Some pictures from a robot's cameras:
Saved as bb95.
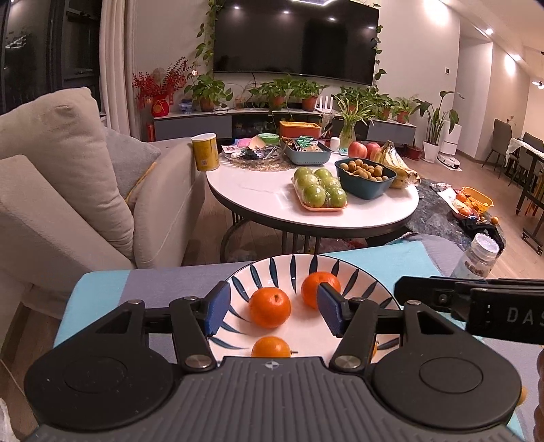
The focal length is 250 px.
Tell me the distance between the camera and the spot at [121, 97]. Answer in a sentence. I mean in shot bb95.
The spot at [121, 97] appears at a camera distance of 160.3 centimeters.
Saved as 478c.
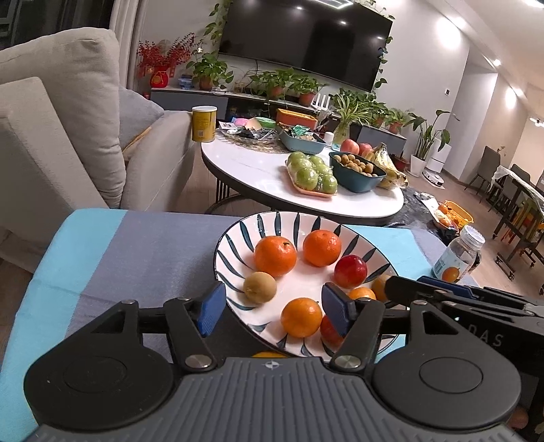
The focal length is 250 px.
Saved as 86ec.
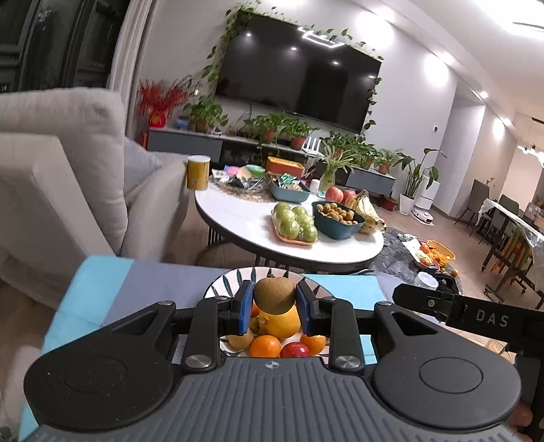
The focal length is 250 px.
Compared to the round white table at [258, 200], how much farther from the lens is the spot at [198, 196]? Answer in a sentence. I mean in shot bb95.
From the camera, the spot at [198, 196] is more distant than the round white table at [258, 200] by 32.8 centimeters.
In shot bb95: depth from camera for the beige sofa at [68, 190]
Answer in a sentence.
From where the picture was taken, the beige sofa at [68, 190] is about 31.1 centimeters away.
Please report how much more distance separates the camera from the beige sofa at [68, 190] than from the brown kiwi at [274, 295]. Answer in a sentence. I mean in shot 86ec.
The camera's distance to the beige sofa at [68, 190] is greater than its distance to the brown kiwi at [274, 295] by 17.7 centimeters.
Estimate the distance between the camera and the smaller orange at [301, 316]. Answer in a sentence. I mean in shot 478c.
Relative to the camera, the smaller orange at [301, 316] sits at a depth of 17.8 centimeters.
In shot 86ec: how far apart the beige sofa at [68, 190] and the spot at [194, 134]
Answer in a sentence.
The 3D distance between the beige sofa at [68, 190] and the spot at [194, 134] comes to 193.6 centimeters.
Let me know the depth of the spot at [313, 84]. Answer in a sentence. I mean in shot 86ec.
The z-distance from the camera to the spot at [313, 84] is 226.5 centimeters.
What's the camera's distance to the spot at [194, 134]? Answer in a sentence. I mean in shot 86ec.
The camera sees the spot at [194, 134] at a depth of 206.3 centimeters.
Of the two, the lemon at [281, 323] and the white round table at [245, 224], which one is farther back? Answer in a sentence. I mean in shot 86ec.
Of the lemon at [281, 323] and the white round table at [245, 224], the one with the larger depth is the white round table.
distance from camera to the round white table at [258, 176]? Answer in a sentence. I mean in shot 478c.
The camera is separated from the round white table at [258, 176] by 69.1 centimeters.
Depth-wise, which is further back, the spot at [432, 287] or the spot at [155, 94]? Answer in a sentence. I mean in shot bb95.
Of the pair the spot at [432, 287] and the spot at [155, 94], the one farther out is the spot at [155, 94].
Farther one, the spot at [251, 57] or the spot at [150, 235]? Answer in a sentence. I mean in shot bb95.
Checking the spot at [251, 57] against the spot at [150, 235], the farther from the camera turns out to be the spot at [251, 57].
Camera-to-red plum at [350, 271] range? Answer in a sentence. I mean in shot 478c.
The distance from the camera to the red plum at [350, 271] is 23.6 centimeters.
